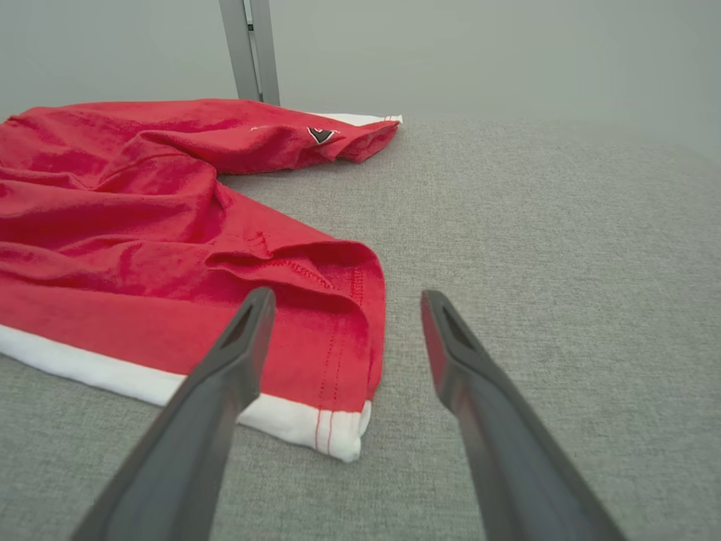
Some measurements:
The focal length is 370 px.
[INFO] the spot at pixel (620,49) depth estimate: 60.6 centimetres
[INFO] depth of the spot at pixel (689,62): 61.5 centimetres
[INFO] the spot at pixel (501,103) z distance from camera: 66.6 centimetres
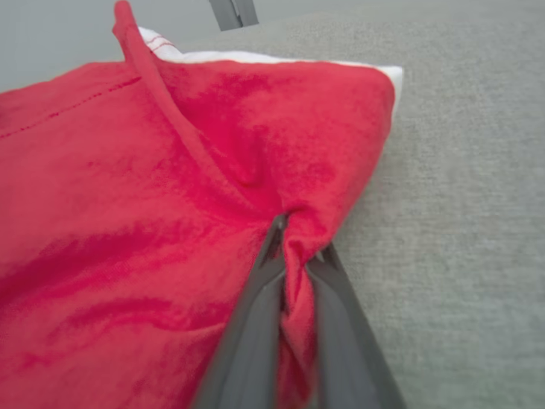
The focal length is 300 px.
[INFO] the spot at pixel (485,236) depth estimate: 9.4 centimetres
[INFO] depth of the spot at pixel (510,93): 12.7 centimetres
[INFO] the spot at pixel (390,163) z distance from camera: 12.0 centimetres
